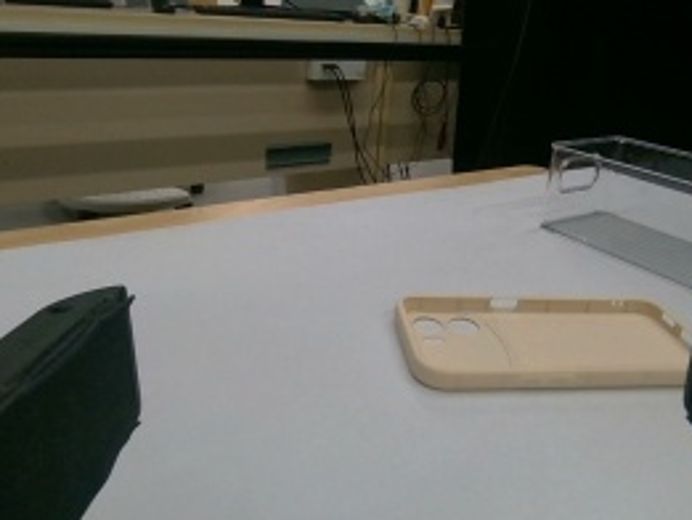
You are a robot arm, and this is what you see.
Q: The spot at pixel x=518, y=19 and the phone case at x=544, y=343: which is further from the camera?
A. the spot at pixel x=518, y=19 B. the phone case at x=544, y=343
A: A
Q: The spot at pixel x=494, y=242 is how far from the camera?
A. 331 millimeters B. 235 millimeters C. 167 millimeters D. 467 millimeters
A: D
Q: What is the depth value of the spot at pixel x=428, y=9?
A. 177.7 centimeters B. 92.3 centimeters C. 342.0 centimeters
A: A
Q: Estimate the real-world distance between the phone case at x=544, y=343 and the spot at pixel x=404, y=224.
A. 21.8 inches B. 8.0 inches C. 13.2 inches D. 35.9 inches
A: B
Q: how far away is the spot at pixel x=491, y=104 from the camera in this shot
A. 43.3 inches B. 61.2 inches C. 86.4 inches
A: B
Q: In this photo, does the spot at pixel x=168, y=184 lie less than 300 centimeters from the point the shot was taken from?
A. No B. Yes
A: B
